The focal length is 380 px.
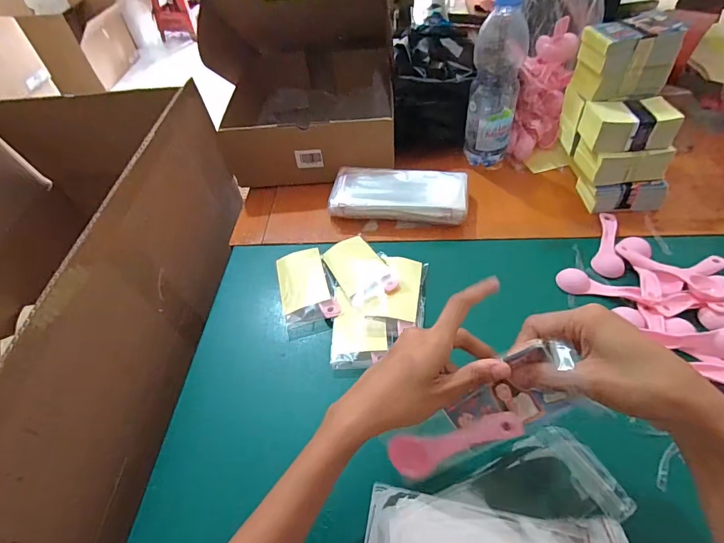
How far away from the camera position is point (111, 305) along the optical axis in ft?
1.317

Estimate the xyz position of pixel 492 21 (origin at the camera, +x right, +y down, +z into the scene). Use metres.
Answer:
(0.159, -0.304, 0.468)

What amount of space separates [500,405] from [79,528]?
1.290 feet

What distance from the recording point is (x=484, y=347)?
313mm

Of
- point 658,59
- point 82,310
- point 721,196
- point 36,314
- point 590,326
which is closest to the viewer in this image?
point 590,326

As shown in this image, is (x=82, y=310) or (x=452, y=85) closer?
(x=82, y=310)

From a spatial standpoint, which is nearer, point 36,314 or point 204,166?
point 36,314

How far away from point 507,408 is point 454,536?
0.114m

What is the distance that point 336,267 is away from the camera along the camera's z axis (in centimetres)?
48.8

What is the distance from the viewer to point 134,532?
13.12 inches

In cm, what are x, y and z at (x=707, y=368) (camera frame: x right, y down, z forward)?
(33.9, 9.5, 37.7)

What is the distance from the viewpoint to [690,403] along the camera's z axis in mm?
213

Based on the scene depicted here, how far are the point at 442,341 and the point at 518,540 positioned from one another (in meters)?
0.177

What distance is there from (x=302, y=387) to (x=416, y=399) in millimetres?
203

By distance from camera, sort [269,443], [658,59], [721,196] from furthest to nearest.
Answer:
[721,196] → [658,59] → [269,443]

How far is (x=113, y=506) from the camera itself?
391 mm

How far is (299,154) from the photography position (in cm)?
57.6

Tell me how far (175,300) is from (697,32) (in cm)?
88.3

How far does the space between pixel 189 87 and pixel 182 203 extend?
0.176 m

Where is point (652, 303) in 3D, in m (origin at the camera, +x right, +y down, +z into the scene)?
(0.318, 0.035, 0.421)

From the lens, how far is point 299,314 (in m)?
0.455

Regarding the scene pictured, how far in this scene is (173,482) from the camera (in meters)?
0.365

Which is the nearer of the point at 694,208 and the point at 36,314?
the point at 36,314
